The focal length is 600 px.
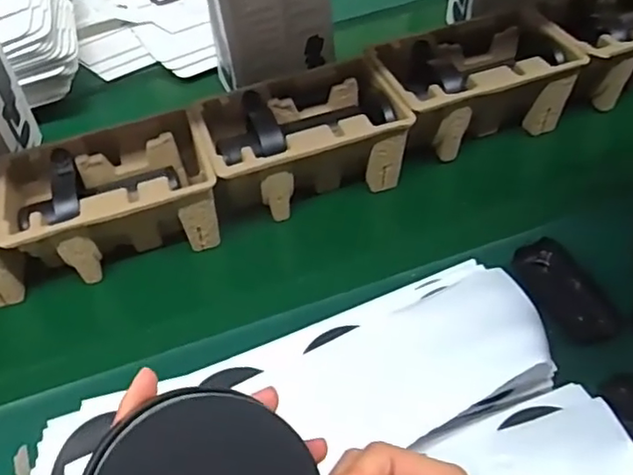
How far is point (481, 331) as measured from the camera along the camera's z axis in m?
0.498

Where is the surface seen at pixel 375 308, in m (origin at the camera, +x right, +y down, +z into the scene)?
(0.048, 0.060, 0.525)

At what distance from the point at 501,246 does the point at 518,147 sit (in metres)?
0.221

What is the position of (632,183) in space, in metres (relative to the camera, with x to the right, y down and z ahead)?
(0.390, -0.069, 0.779)

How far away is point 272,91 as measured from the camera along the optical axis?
70.8 centimetres

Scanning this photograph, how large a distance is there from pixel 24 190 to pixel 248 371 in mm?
354

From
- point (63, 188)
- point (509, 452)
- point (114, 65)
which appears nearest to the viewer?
point (509, 452)

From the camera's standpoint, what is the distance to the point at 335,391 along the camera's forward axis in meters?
0.483

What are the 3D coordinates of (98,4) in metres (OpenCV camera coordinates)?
(-0.397, -0.423, 1.038)

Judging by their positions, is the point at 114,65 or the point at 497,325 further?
the point at 114,65

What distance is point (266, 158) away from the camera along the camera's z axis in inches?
24.43

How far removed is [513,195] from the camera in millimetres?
811

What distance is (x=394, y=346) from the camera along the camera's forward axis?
50.0 centimetres

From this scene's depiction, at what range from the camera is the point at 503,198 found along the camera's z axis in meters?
0.810

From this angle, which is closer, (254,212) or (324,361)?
(324,361)

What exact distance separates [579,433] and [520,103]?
1.358 feet

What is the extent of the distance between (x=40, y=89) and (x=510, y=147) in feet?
2.137

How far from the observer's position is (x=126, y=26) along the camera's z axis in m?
0.995

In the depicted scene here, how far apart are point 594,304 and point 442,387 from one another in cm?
21.2

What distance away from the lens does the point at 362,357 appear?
1.630 feet

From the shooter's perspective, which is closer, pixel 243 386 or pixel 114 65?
pixel 243 386

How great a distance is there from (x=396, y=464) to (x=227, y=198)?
466 millimetres

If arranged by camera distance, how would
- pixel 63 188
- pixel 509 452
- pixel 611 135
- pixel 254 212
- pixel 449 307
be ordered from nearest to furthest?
1. pixel 509 452
2. pixel 449 307
3. pixel 63 188
4. pixel 254 212
5. pixel 611 135
